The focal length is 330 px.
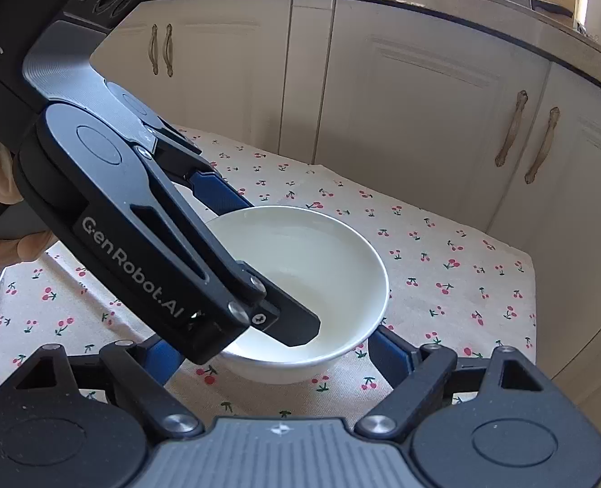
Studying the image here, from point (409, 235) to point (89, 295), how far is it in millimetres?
295

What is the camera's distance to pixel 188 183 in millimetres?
184

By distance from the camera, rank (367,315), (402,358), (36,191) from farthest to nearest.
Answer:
(367,315) > (402,358) > (36,191)

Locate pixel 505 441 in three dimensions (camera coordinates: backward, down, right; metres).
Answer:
(-0.044, 0.035, 0.037)

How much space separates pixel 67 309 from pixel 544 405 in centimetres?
28.0

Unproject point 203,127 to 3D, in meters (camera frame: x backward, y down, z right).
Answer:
(-0.788, -0.294, -0.240)

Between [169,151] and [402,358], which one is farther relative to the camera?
[169,151]

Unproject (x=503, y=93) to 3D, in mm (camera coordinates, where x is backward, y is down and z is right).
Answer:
(-434, -244, 332)

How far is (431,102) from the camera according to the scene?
50.8 cm

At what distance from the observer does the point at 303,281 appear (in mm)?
193

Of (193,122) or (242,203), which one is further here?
(193,122)

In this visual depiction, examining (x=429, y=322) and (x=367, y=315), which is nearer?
(x=367, y=315)

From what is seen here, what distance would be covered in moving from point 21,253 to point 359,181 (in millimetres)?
618

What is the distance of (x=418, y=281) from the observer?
276 millimetres

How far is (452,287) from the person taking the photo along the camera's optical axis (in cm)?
27.5

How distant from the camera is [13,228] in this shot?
9.7cm

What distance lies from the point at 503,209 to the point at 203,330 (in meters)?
0.61

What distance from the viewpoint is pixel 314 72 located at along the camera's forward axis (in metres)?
0.58

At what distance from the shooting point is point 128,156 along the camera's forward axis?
3.54 inches

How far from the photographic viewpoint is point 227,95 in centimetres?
70.0

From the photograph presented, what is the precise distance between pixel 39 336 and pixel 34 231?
0.461 feet

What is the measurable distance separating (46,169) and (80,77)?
7.2 cm

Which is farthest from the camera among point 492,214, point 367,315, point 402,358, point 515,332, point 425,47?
point 492,214
